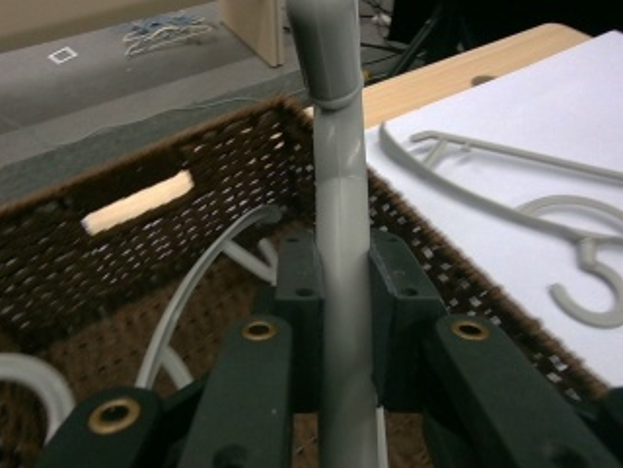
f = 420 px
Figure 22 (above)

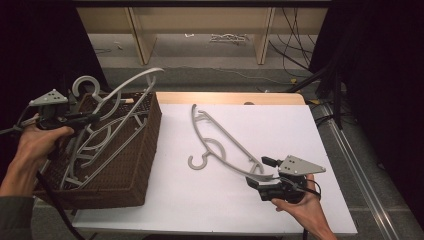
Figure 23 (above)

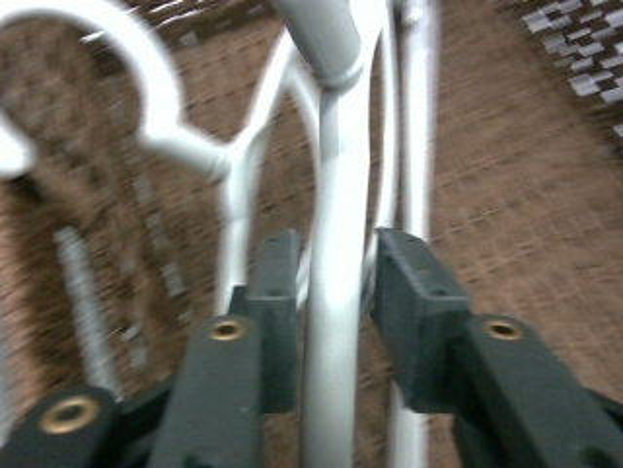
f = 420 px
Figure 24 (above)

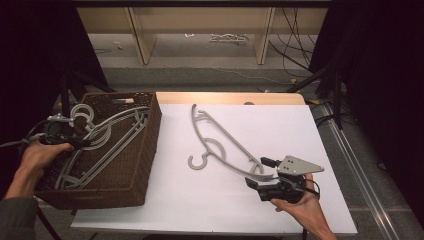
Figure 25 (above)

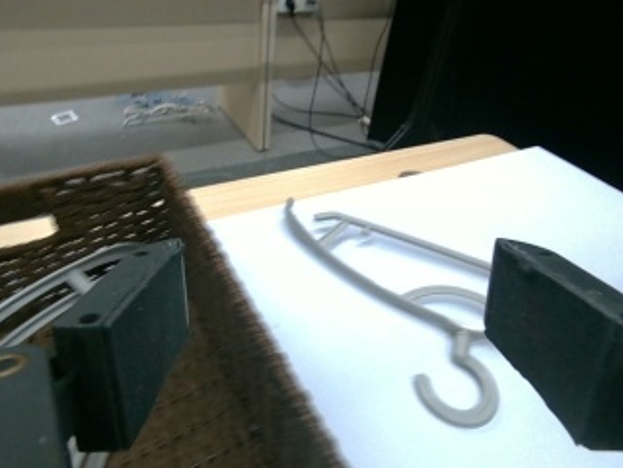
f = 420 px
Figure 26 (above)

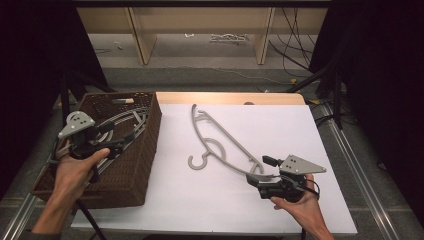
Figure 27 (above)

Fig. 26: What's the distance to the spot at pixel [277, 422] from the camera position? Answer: The spot at pixel [277, 422] sits about 0.22 m away.
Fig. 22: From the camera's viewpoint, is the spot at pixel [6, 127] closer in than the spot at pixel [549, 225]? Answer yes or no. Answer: No.
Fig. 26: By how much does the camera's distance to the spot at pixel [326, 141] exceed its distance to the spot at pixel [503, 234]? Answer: Around 1.51 m, I think.
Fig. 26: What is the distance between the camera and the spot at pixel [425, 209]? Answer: Estimated at 0.52 m.
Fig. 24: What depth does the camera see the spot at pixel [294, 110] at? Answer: Its depth is about 0.24 m.
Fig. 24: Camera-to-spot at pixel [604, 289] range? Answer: Around 0.21 m.
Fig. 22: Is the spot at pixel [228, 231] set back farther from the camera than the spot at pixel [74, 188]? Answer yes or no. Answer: Yes.
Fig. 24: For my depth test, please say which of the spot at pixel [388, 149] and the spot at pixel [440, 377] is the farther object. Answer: The spot at pixel [388, 149] is farther.
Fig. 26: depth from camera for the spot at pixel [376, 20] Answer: About 1.73 m.
